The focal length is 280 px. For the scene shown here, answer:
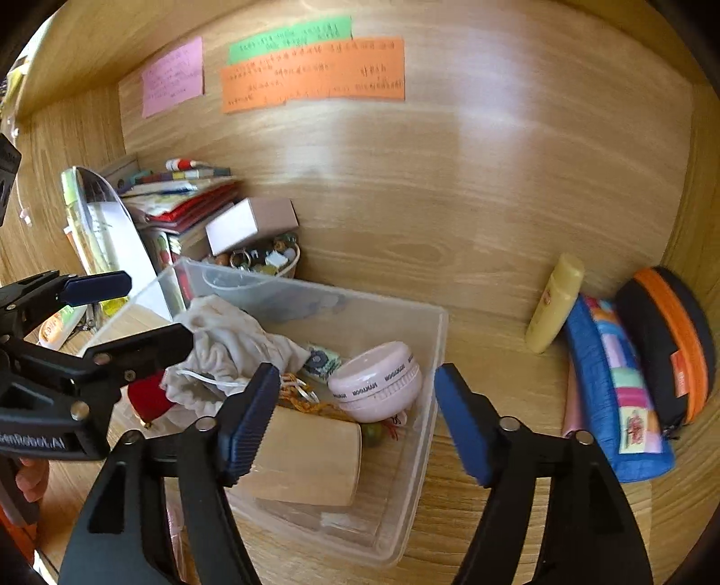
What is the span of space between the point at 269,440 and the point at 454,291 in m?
0.239

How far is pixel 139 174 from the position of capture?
0.311 metres

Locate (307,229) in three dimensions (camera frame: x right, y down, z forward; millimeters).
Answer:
(-55, -78, 305)

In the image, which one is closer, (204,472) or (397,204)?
(204,472)

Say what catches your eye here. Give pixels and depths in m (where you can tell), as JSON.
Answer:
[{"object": "white box", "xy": [234, 230], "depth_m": 0.244}, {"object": "orange zip", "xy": [680, 319]}, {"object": "blue patchwork pencil case", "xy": [617, 392]}, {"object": "red velvet pouch", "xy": [146, 396], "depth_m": 0.142}, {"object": "clear plastic bin", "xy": [432, 360]}, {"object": "yellow bottle", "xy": [556, 304], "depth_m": 0.202}]

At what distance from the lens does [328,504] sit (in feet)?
0.391

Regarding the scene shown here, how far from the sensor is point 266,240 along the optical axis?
0.278 metres

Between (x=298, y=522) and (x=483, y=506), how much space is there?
124 millimetres

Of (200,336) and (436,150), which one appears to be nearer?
(200,336)

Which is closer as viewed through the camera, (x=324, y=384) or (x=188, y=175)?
(x=324, y=384)

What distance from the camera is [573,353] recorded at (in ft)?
0.615

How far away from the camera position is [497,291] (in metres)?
0.272

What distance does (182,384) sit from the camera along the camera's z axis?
5.66 inches

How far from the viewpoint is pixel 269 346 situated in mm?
184

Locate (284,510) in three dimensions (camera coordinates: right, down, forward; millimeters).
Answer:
(-47, 139, 140)

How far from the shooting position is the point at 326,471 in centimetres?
12.1

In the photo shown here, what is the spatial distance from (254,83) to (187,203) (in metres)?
0.147

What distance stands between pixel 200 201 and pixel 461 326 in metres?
0.301
